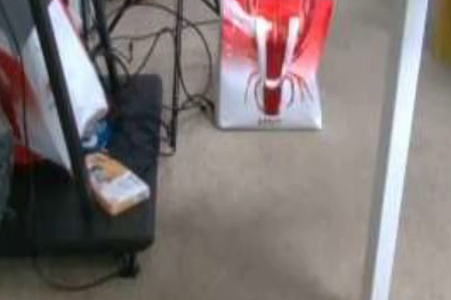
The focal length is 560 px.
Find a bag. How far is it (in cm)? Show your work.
Pixel: (275, 26)
Opposite edges: (220, 51), (321, 56)
Size in the image = √((321 − 220)² + (56 − 51)²) = 101 px
Actual size ≈ 27.0 cm
Depth = focal length × actual size / size in the image = 560 × 27.0 / 101 = 149.7 cm
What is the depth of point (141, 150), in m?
1.316
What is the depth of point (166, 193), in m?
1.333
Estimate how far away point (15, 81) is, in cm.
109.1
